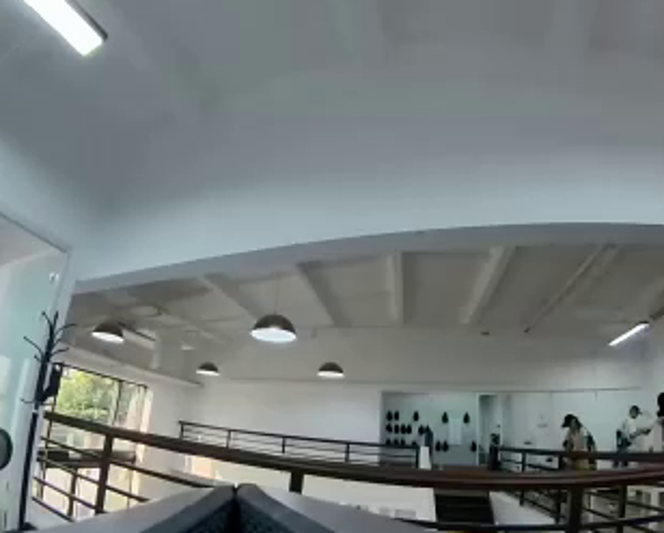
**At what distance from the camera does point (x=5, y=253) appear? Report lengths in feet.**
Seen from the camera, point (x=5, y=253) lies at a depth of 5.7 feet.

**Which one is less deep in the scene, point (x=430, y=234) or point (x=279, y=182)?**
In the depth comparison of point (x=430, y=234) and point (x=279, y=182), the closer one is point (x=430, y=234).

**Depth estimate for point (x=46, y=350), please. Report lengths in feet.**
From the viewpoint of this photo, point (x=46, y=350) is 5.6 feet away.

